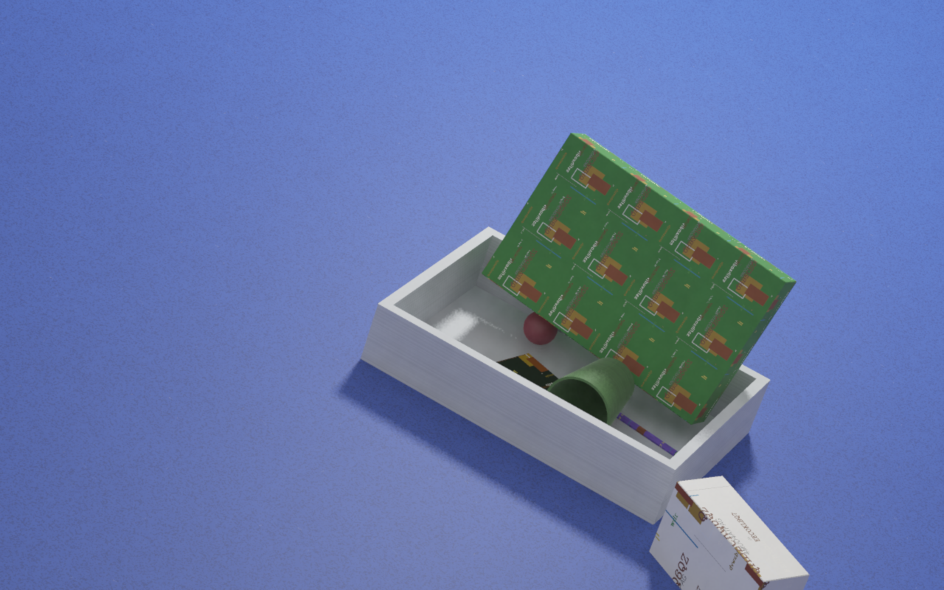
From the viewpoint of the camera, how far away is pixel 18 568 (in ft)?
9.107

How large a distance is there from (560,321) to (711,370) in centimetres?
18.4

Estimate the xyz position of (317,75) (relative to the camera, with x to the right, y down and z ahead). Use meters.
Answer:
(-0.200, -0.283, 3.778)

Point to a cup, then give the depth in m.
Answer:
(597, 389), 3.180 m

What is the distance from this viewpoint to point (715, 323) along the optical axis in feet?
10.666

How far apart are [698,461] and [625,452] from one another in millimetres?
102

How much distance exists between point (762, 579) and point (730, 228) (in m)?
0.891

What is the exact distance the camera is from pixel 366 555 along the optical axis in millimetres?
2947

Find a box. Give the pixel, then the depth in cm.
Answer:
(638, 277), 328.1 cm

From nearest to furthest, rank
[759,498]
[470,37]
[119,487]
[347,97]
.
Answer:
1. [119,487]
2. [759,498]
3. [347,97]
4. [470,37]

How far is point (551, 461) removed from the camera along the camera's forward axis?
3172 mm

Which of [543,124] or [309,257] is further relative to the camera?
[543,124]

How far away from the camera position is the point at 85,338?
10.267ft

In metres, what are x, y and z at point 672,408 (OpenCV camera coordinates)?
(0.224, 0.127, 3.271)

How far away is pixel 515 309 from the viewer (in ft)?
11.235

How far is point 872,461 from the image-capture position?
11.064 feet

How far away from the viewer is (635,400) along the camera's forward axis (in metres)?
3.331

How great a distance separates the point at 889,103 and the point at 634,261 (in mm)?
1038

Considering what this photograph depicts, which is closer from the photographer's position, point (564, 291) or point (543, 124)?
point (564, 291)
